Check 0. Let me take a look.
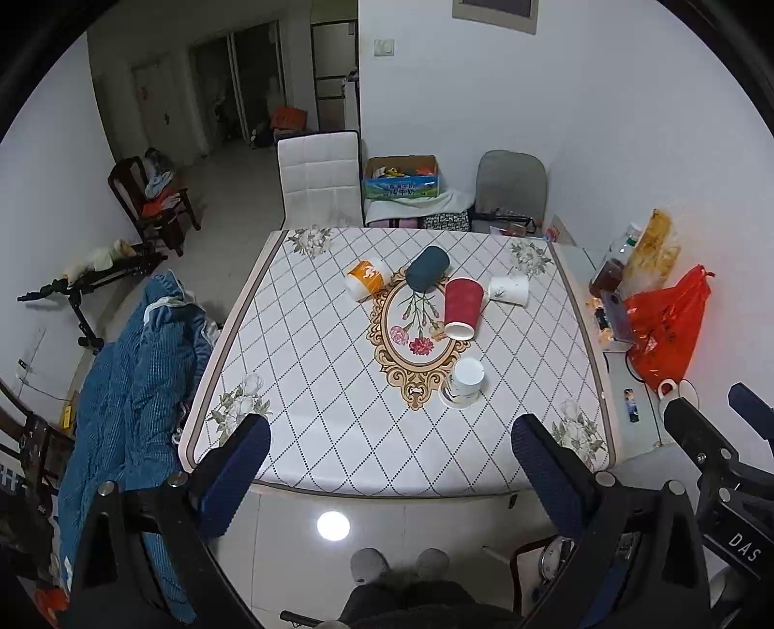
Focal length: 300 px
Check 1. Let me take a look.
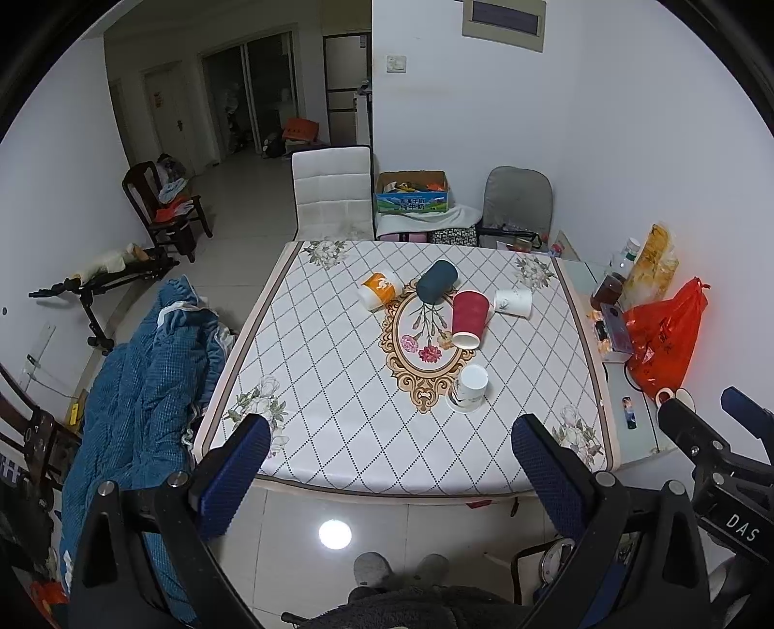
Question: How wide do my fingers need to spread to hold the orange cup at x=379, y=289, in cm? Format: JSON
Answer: {"value_cm": 10.5}

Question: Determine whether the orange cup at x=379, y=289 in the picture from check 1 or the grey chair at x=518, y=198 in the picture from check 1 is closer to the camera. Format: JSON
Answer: {"value": "orange cup"}

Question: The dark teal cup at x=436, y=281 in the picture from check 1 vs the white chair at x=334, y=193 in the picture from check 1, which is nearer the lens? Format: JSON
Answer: {"value": "dark teal cup"}

